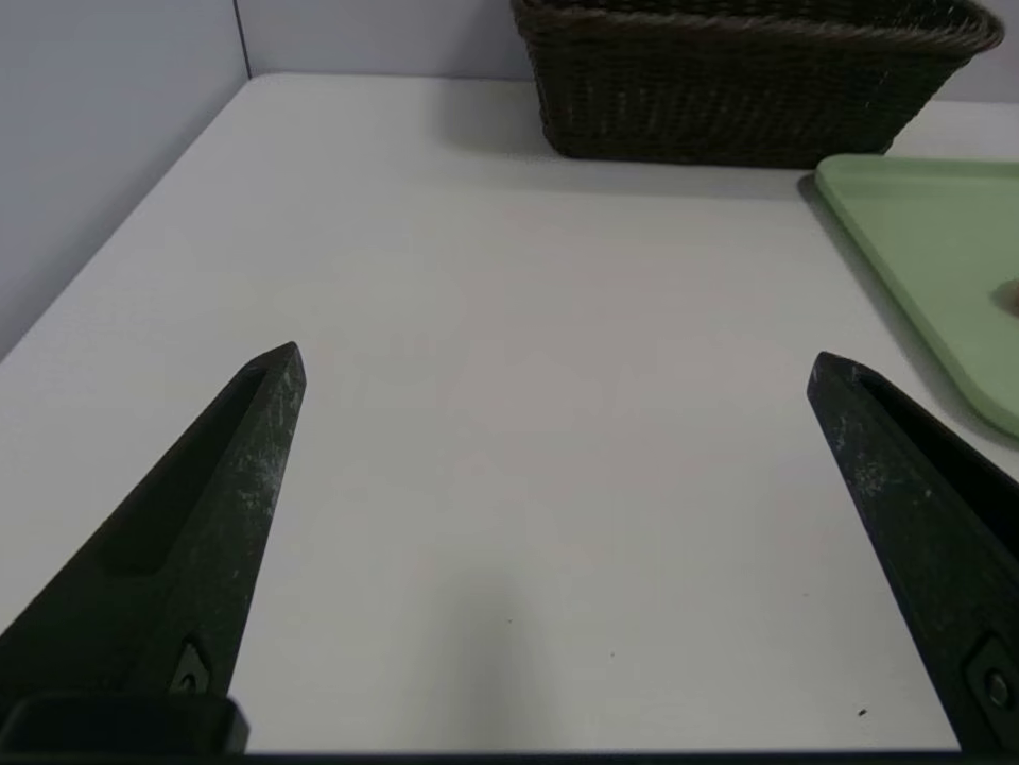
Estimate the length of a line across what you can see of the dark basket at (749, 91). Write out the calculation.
Actual span ≈ 24.8 cm
Opposite edges: (535, 85), (943, 85)
Apparent span = 943 − 535 = 408 px
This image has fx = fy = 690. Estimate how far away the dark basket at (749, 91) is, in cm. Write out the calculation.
Distance from the camera = focal length × actual span / apparent span = 690 × 24.8 / 408 = 41.9 cm
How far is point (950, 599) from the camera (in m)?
0.085
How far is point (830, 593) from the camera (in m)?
0.226
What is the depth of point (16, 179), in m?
0.335
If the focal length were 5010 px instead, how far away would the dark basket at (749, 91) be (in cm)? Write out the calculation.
Distance from the camera = focal length × actual span / apparent span = 5010 × 24.8 / 408 = 304.5 cm
